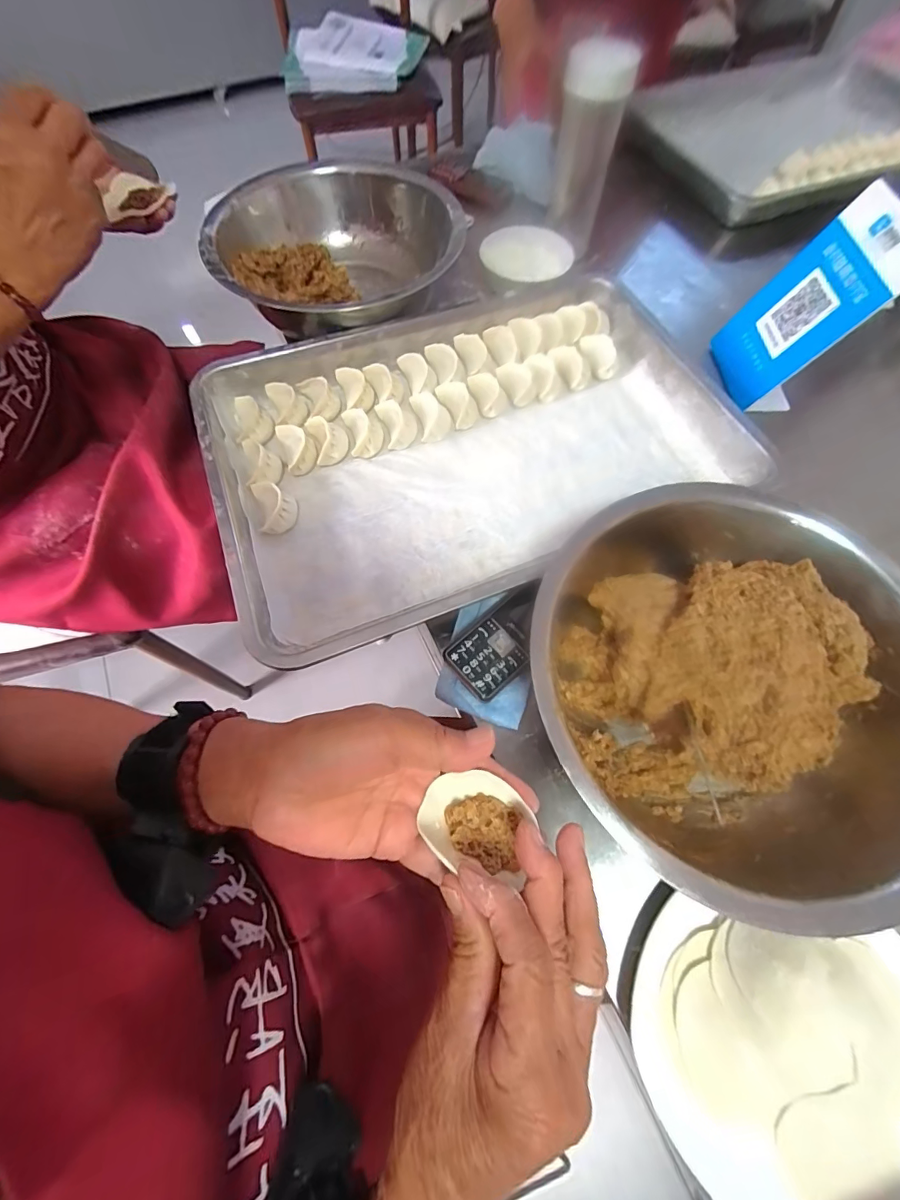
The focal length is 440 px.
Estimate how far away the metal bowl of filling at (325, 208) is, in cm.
51.9
